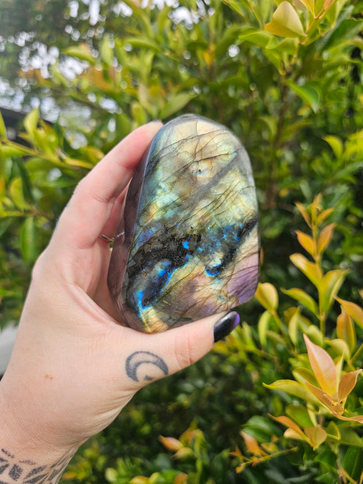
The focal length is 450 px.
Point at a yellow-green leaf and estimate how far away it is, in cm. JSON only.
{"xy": [322, 367], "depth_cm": 32.8}
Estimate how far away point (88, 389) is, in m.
0.386
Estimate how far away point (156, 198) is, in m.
0.389
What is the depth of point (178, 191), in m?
0.390
